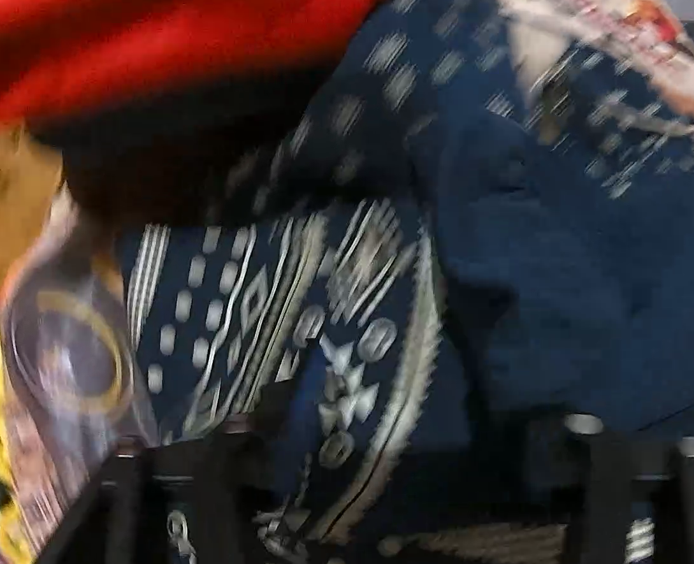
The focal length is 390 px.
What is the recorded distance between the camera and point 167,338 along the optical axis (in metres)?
0.167

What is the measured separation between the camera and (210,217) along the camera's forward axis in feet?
0.624

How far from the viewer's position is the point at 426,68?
4.95 inches

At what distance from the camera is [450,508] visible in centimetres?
10.7

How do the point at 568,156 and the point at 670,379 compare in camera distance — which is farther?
the point at 568,156

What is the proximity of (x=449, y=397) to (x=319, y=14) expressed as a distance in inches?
5.58

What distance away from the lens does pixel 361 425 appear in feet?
0.415

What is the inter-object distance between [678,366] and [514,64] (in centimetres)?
14.0

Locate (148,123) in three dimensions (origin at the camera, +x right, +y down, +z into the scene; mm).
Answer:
(-86, -63, 139)

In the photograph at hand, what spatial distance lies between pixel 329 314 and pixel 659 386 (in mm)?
129

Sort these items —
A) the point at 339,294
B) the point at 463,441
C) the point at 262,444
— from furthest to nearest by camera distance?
1. the point at 339,294
2. the point at 463,441
3. the point at 262,444

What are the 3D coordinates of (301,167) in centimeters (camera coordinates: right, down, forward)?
(-2.0, -4.8, 16.0)

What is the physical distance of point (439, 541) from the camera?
0.343ft

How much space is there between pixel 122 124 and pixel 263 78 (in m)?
0.064

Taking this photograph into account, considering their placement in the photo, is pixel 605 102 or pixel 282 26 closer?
pixel 282 26

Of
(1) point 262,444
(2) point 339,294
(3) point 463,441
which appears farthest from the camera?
(2) point 339,294

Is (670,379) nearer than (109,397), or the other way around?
(670,379)

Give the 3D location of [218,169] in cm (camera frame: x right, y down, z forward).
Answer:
(-6.8, -5.7, 18.9)

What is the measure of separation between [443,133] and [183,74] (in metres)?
0.100

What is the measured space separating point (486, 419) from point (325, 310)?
0.073 m

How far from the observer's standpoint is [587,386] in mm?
107

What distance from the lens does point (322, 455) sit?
12.6cm

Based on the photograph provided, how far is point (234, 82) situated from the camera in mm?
133
